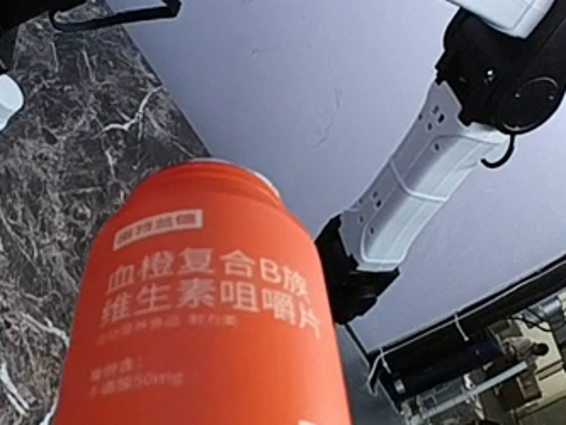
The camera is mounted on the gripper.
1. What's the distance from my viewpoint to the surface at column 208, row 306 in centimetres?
Close to 8.9 cm.
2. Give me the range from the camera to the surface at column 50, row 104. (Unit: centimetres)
It's roughly 46.1 cm from the lens.
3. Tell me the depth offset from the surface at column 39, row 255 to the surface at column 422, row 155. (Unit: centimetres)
10.0 cm.
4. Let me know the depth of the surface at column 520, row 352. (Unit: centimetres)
87.1 cm, roughly.
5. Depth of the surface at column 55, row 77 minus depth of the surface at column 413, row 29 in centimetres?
Estimated -23.8 cm.
